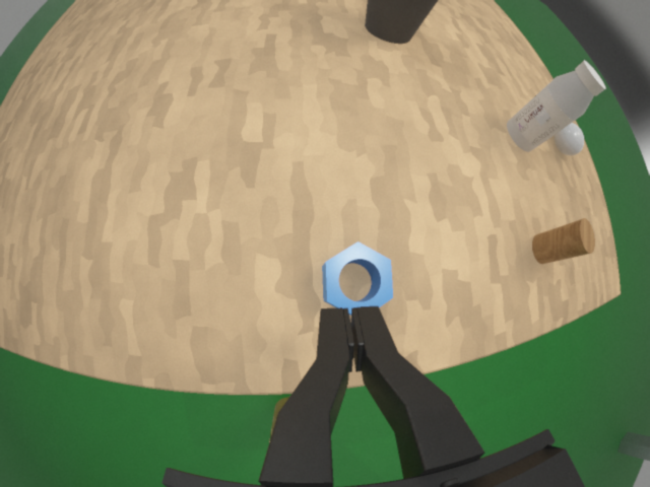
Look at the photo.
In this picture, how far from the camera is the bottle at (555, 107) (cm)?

~15.1 cm

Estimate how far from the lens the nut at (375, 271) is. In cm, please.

~15.6 cm

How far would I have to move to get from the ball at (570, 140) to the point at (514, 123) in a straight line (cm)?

~8.9 cm

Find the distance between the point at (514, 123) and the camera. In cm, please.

~20.6 cm

